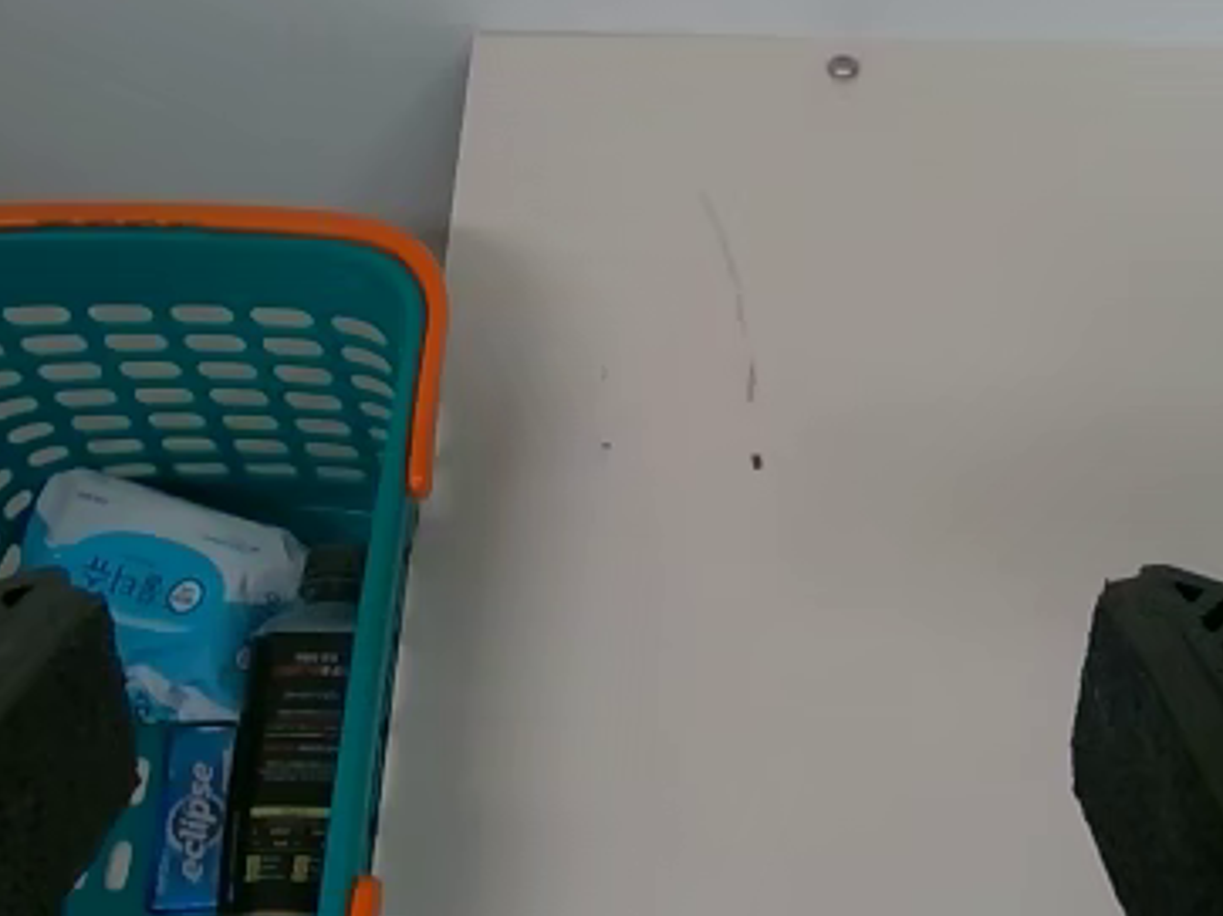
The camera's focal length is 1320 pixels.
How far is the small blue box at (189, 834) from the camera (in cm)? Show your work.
True size ≈ 7.9 cm
Edge pixels: (182, 910), (200, 725)
Size in pixels = √((200 - 182)² + (910 - 725)²) = 186 px
Depth = focal length · true size / size in pixels = 1320 · 7.9 / 186 = 56.1 cm
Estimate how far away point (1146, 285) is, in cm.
54.2
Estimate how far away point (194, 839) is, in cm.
55.2
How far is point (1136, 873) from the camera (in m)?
0.102
